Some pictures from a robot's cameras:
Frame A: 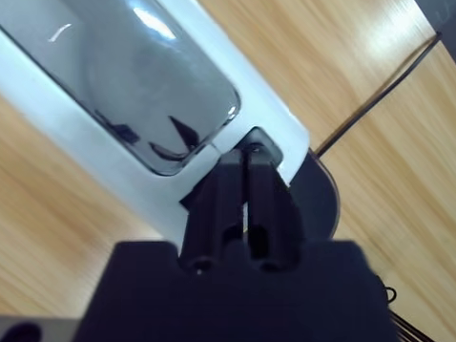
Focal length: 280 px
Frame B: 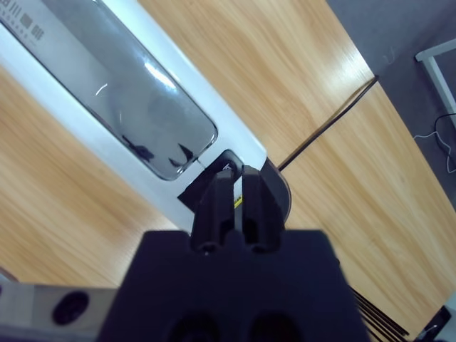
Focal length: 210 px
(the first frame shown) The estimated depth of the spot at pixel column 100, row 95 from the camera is 0.12 m.
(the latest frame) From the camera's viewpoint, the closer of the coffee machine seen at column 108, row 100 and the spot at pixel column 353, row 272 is the coffee machine seen at column 108, row 100.
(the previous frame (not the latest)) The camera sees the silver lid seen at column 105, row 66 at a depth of 0.12 m.
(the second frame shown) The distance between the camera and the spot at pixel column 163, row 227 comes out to 0.36 m.
